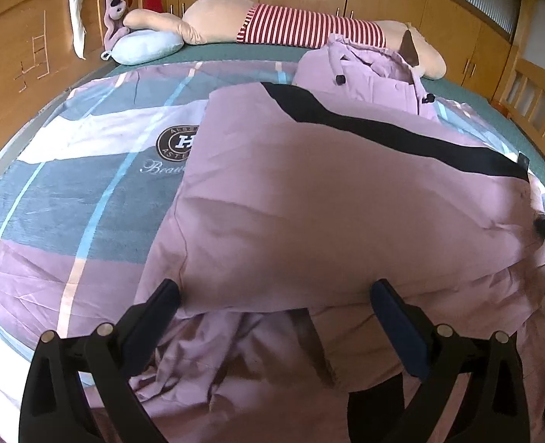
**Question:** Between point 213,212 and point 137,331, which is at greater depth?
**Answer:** Point 213,212.

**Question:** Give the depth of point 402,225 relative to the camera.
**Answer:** About 4.6 inches.

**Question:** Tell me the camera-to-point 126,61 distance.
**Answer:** About 19.6 inches.

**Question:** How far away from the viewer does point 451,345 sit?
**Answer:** About 2.1 inches.

